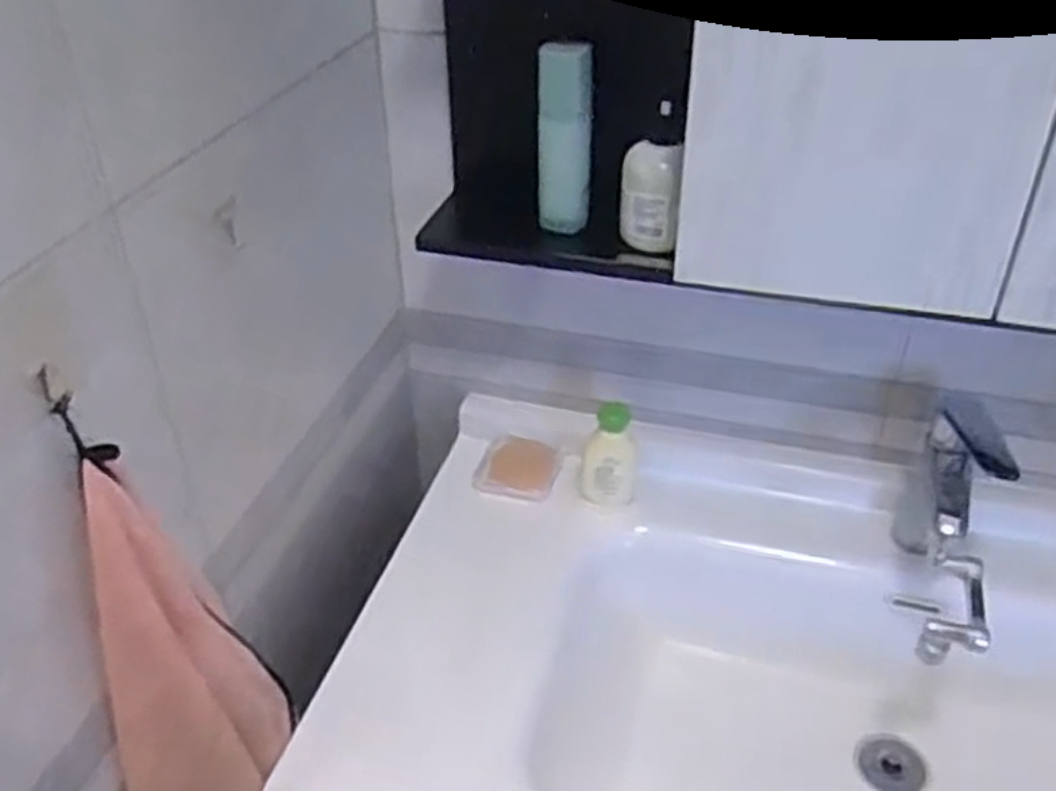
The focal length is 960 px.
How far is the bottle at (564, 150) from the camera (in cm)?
83.7
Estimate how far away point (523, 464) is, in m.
1.045
